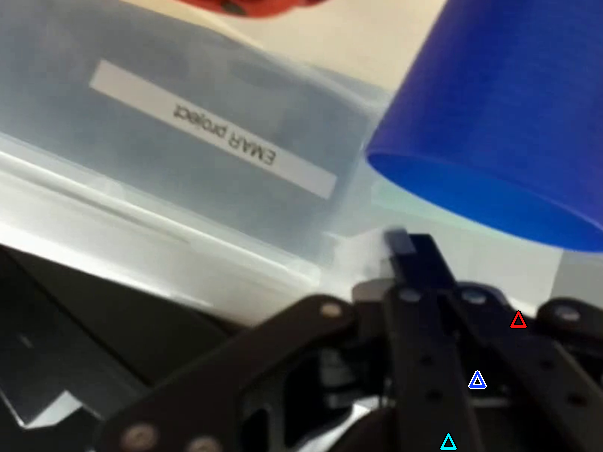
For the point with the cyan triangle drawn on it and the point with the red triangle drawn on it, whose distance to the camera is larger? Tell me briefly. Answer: Probably the point with the red triangle drawn on it.
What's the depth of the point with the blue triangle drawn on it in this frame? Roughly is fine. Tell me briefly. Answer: 11 cm from the camera.
